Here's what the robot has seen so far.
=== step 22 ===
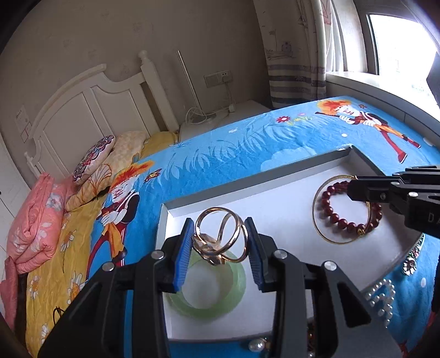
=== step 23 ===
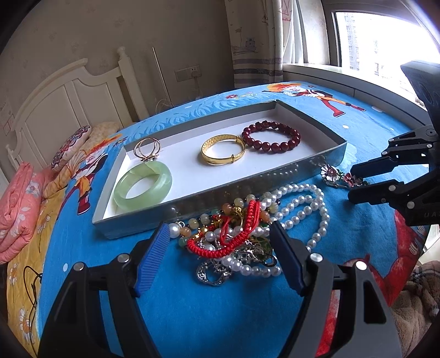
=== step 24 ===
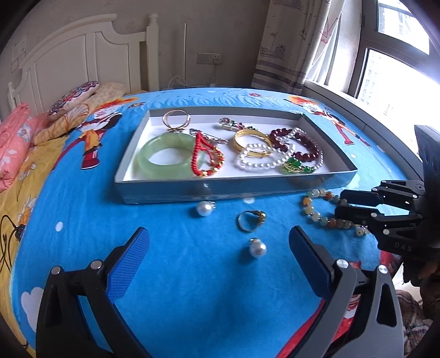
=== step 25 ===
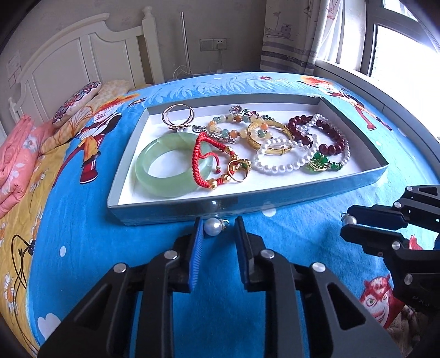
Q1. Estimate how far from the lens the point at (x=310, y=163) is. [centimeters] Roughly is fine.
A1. Approx. 16 centimetres.

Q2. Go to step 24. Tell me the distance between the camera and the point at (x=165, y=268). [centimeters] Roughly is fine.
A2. Approx. 12 centimetres.

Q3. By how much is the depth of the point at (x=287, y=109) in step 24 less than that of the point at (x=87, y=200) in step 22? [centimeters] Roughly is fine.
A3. 31 centimetres.

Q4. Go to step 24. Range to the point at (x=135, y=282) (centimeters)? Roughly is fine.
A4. Approx. 10 centimetres.

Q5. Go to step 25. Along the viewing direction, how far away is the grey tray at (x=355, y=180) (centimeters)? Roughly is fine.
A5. Approx. 13 centimetres.

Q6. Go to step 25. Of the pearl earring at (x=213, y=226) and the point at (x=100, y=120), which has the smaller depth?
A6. The pearl earring at (x=213, y=226).

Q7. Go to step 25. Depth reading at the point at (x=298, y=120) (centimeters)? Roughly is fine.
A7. Approx. 21 centimetres.

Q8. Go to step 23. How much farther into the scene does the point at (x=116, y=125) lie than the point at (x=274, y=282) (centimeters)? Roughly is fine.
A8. Approx. 85 centimetres.

